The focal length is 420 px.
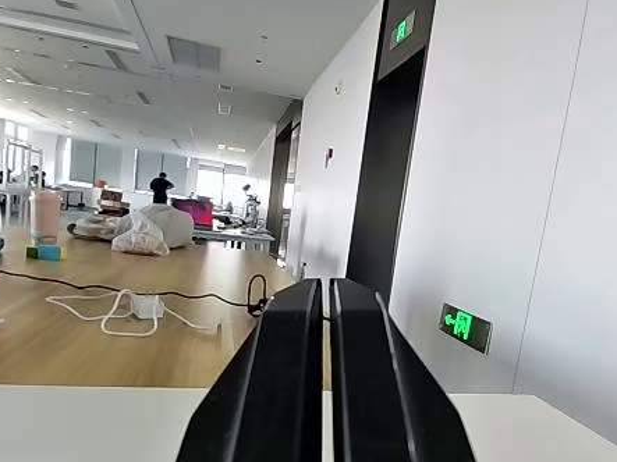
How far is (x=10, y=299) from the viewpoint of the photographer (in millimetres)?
750

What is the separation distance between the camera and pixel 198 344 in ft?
2.212

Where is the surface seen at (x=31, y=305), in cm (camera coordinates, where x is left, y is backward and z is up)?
(46.8, -73.8, -12.8)

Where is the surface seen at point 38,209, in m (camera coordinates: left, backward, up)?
(0.775, -1.275, 0.059)

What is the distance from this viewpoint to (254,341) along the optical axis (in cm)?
6.9

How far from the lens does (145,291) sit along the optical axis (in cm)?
94.1

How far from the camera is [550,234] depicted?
125.6 centimetres

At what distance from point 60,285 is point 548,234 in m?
1.300

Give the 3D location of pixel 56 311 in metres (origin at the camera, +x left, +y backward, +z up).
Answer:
(0.423, -0.731, -0.136)

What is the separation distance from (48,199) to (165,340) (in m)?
0.852

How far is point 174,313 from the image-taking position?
2.613 feet

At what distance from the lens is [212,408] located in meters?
0.061

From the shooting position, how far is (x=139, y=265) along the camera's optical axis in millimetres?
1235

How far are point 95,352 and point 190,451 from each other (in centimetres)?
62.4

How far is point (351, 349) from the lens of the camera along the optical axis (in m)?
0.065
